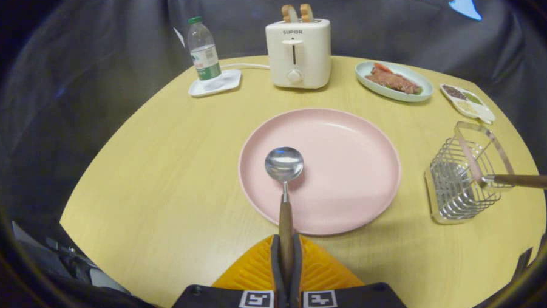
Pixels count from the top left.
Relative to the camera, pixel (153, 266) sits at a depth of 18 cm.
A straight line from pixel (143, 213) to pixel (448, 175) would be 41 cm long.
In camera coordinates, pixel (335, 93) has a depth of 41 cm.
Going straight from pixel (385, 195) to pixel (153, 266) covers 30 cm.
